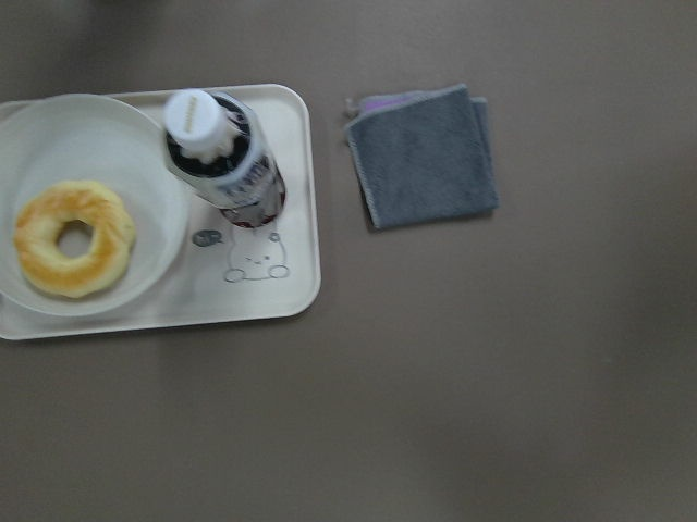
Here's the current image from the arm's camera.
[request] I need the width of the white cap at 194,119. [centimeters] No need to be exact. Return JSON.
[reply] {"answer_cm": 3}
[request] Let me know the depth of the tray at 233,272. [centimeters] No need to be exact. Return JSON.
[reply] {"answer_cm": 47}
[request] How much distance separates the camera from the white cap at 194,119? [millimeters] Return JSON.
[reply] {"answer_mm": 270}
